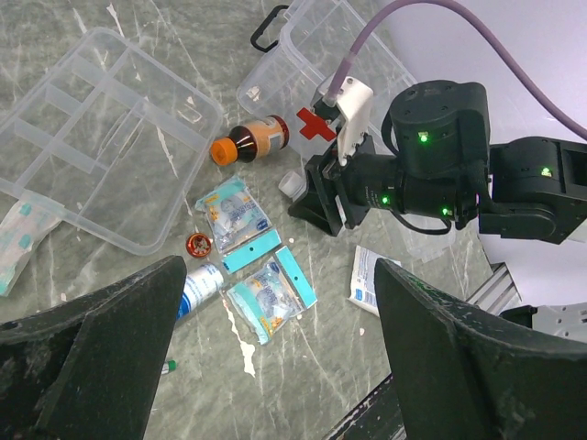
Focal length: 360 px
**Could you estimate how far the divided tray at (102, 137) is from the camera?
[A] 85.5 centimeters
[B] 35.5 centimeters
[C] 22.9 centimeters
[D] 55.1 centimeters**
B

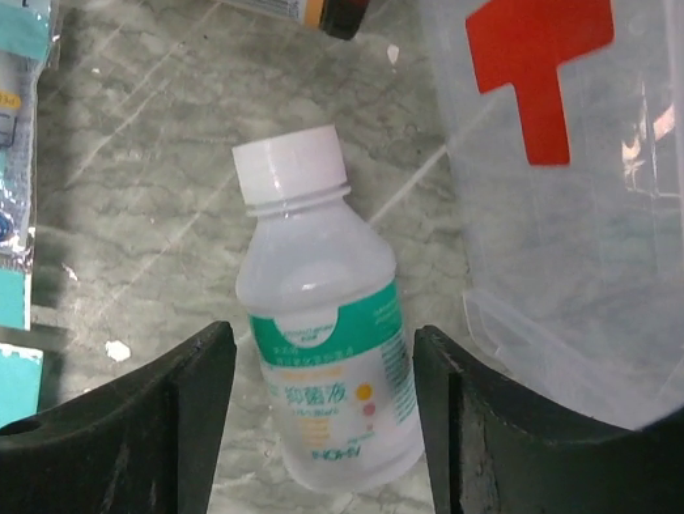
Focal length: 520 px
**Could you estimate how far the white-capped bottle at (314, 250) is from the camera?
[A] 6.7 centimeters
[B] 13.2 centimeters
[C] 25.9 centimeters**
B

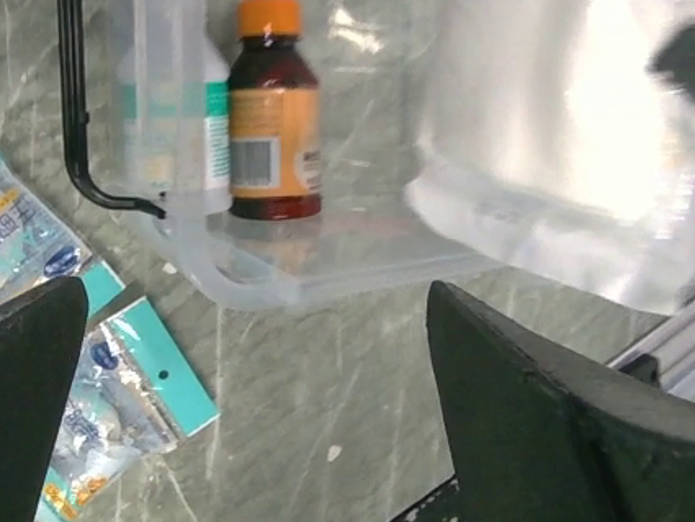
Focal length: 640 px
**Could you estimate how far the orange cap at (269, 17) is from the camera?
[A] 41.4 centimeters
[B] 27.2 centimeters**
B

